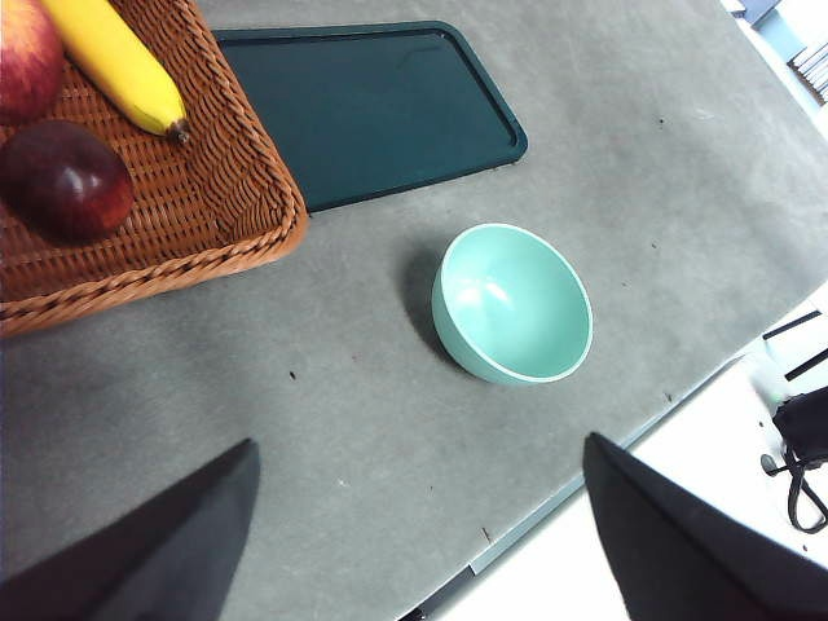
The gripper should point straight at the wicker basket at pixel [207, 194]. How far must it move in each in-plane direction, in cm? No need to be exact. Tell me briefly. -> Approximately 14 cm left and 1 cm up.
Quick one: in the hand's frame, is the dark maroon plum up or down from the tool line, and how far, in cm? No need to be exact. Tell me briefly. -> About 3 cm up.
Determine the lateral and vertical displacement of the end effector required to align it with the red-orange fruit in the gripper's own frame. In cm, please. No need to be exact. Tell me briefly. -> I'd say 21 cm left and 9 cm up.
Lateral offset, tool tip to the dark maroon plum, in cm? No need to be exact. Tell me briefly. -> Roughly 18 cm left.
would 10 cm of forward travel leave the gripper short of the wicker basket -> yes
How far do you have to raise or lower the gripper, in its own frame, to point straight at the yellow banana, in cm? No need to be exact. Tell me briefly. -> Approximately 9 cm up.
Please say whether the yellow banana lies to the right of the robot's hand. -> no
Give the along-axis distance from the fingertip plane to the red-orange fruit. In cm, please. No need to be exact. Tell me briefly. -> Around 23 cm forward.
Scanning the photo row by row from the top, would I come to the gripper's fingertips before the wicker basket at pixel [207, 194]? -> No.
